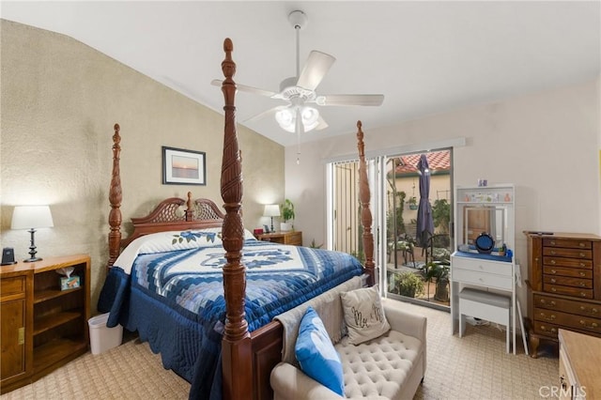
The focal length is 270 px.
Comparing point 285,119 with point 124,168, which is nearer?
point 285,119

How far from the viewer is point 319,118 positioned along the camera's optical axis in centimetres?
246

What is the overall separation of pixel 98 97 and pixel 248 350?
10.7 feet

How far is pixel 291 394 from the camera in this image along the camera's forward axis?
4.44ft

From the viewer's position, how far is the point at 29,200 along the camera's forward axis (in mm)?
2553

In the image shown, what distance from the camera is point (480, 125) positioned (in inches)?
121

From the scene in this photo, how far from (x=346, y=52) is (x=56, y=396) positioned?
364cm

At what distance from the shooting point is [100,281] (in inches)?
120

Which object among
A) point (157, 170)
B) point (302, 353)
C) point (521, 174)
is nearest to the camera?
point (302, 353)

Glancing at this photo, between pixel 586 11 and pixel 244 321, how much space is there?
9.47 feet

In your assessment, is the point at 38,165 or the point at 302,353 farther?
the point at 38,165

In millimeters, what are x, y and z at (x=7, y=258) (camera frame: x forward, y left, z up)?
(2250, 2472, -494)

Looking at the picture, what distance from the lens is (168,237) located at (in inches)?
122

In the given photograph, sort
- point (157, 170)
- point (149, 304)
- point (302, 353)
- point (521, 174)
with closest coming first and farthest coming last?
point (302, 353) < point (149, 304) < point (521, 174) < point (157, 170)

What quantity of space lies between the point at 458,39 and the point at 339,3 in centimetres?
101

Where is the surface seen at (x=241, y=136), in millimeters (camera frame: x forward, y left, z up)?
(4531, 996, 1075)

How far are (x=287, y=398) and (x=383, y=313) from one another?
104 cm

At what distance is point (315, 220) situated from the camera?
15.4 ft

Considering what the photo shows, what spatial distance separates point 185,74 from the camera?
10.6 feet

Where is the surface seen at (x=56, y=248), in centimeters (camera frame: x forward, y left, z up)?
(272, 248, -49)

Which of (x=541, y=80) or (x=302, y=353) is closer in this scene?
(x=302, y=353)

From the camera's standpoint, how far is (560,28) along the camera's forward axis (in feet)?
6.26

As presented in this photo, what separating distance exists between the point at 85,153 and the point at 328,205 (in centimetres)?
331
